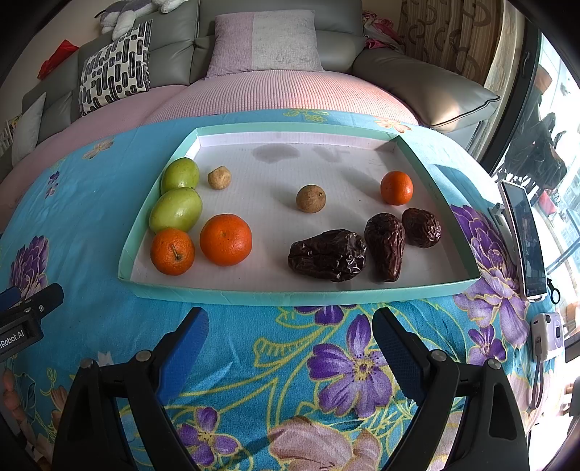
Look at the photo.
what depth is point 140,124 at
[metres] No need to be exact. 0.41
Which one is closer up, point 324,279 or point 247,117? point 324,279
What's the depth to point 117,319? [metres] No need to be exact. 0.13
